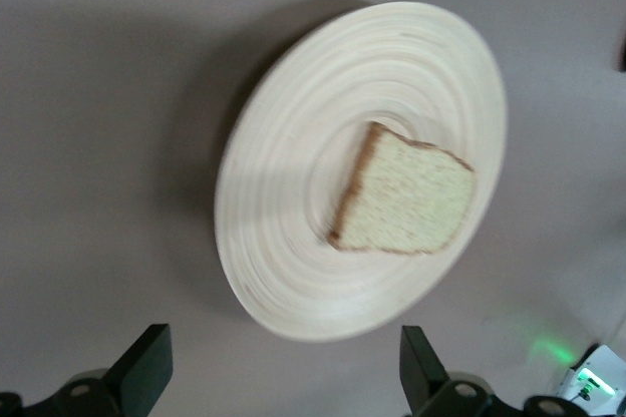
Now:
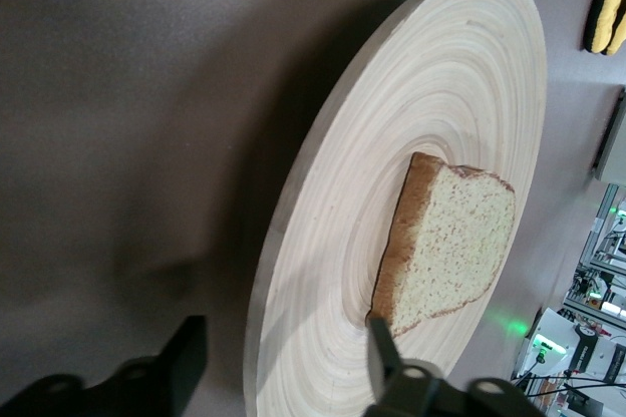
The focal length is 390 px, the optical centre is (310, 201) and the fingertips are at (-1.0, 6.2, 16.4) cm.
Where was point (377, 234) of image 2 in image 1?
[338, 173]
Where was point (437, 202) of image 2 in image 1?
[383, 158]
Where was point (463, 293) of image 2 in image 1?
[416, 242]
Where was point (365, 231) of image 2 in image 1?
[326, 167]
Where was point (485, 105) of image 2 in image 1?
[443, 97]
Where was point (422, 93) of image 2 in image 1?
[372, 79]
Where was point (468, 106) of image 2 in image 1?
[426, 96]
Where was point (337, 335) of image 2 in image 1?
[299, 234]
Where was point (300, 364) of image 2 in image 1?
[264, 242]
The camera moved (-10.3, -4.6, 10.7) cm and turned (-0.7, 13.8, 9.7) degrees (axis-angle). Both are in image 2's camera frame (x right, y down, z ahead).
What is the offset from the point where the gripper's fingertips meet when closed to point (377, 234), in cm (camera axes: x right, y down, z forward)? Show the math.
Match in image 1: (338, 173)
Lens distortion: small
Without the rotation = (338, 173) rotated by (0.7, -13.8, -9.7) degrees = (238, 171)
Disparity in x = 238 - 377 = -139 px
Pixels from centre = 238 - 310 = -72 px
Depth = (focal length × move right - pixels from centre × move ahead) / disparity = (390 × (-10.3) - (-72) × 10.7) / (-139) = (-4017 - (-770.4)) / (-139) = -3246.6 / (-139) = 23.4 cm
Right of the camera = (x - centre x) × depth / focal length = (377 - 310) × 23.4 / 390 = 4.0 cm
Down from the camera = (y - centre y) × depth / focal length = (234 - 201) × 23.4 / 390 = 2.0 cm
From the fingertips = (right, down, depth) - fingertips = (4.0, 2.0, 23.4) - (-1.0, 6.2, 16.4) = (5.0, -4.2, 7.0) cm
Between the fingers? no
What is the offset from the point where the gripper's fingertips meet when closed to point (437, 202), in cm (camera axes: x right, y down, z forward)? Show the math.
Match in image 1: (383, 158)
Lens distortion: small
Without the rotation = (383, 158) rotated by (0.7, -13.8, -9.7) degrees = (280, 150)
Disparity in x = 280 - 437 = -157 px
Pixels from centre = 280 - 310 = -30 px
Depth = (focal length × move right - pixels from centre × move ahead) / disparity = (390 × (-10.3) - (-30) × 10.7) / (-157) = (-4017 - (-321)) / (-157) = -3696 / (-157) = 23.5 cm
Right of the camera = (x - centre x) × depth / focal length = (437 - 310) × 23.5 / 390 = 7.7 cm
Down from the camera = (y - centre y) × depth / focal length = (202 - 201) × 23.5 / 390 = 0.1 cm
From the fingertips = (right, down, depth) - fingertips = (7.7, 0.1, 23.5) - (-1.0, 6.2, 16.4) = (8.7, -6.1, 7.1) cm
Between the fingers? no
